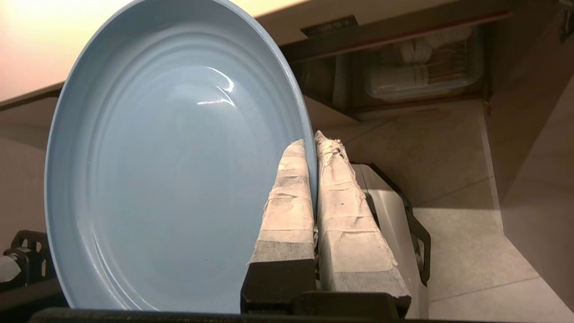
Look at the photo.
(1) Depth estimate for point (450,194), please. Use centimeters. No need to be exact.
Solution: 102 cm.
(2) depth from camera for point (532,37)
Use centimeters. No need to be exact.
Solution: 42 cm.
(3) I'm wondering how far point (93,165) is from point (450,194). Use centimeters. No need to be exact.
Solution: 108 cm.
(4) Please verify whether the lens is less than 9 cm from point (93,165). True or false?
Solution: False.
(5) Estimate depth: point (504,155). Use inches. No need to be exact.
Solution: 29 in.
